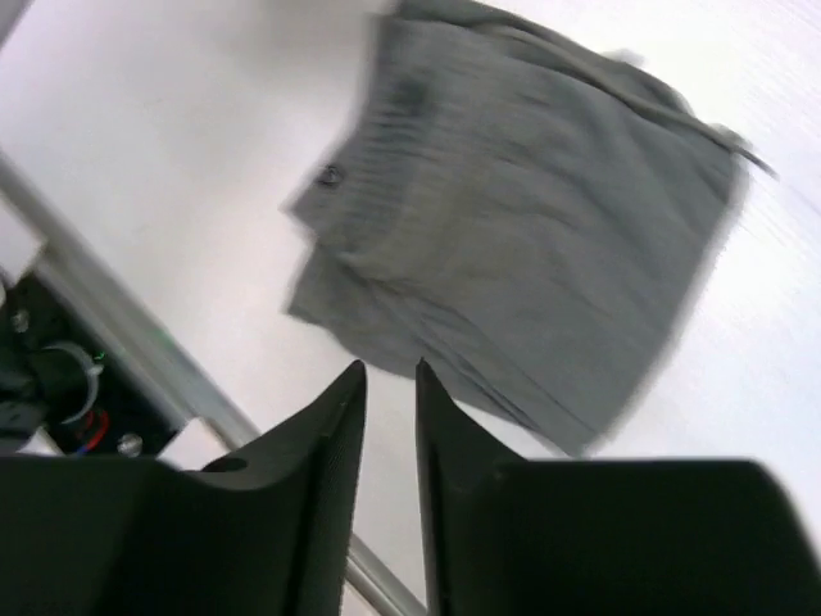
> You're trying to reach the shorts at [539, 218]. Move left or right? Tell me briefly.
Looks like right.
> Estimate how much forward motion is left before the fingertips draw level with the shorts. Report lengths in inches. Tell me briefly.
The shorts: 6.8 inches.
